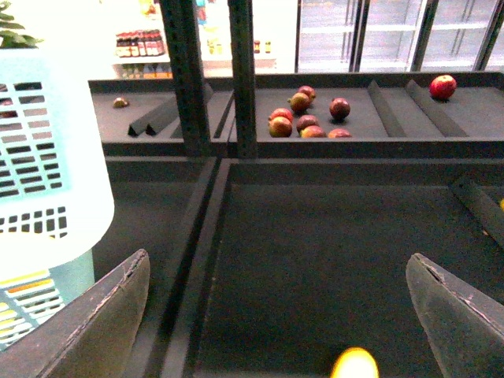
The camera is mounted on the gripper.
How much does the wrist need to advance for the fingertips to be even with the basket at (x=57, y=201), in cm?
approx. 26.3 centimeters
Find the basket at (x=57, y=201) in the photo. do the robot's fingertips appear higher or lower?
lower
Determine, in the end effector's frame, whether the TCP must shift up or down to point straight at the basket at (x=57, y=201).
down
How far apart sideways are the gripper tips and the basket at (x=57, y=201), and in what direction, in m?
left by 0.259 meters
